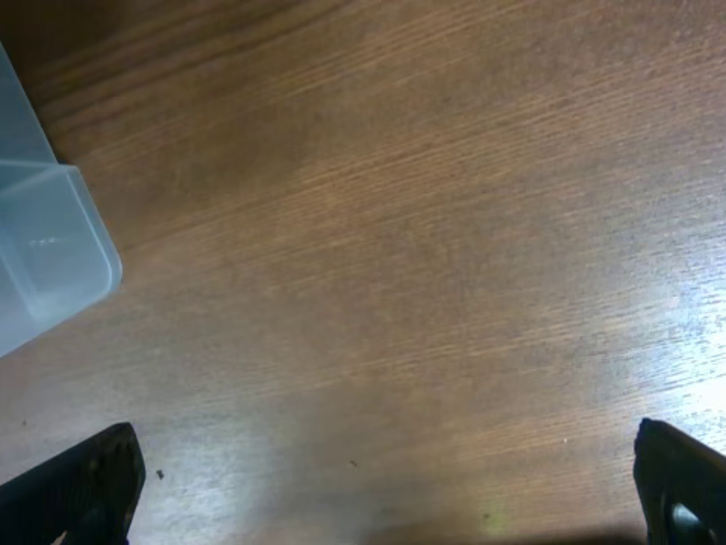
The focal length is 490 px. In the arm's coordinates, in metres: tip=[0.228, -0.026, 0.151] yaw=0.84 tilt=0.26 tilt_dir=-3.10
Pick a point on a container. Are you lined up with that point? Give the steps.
Container: at (6, 250)
Spot straight below the gripper: (435, 264)
Offset right in the image ≈ -0.259 m
Offset up in the image ≈ -0.004 m
Image right, in the arm's axes = (cos(yaw), sin(yaw)) = (cos(0.84), sin(0.84)) = (0.667, 0.745)
Image up, in the arm's axes = (-sin(yaw), cos(yaw)) = (-0.745, 0.667)
Move = offset right × image right + offset up × image up = -0.259 × (0.667, 0.745) + (-0.004) × (-0.745, 0.667) = (-0.170, -0.196) m
New position = tip + move = (0.228, -0.026) + (-0.170, -0.196) = (0.058, -0.222) m
Distance to move = √((-0.170)² + (-0.196)²) = 0.259 m
Lined up (within 0.02 m)? 0.259 ≥ 0.02, so no
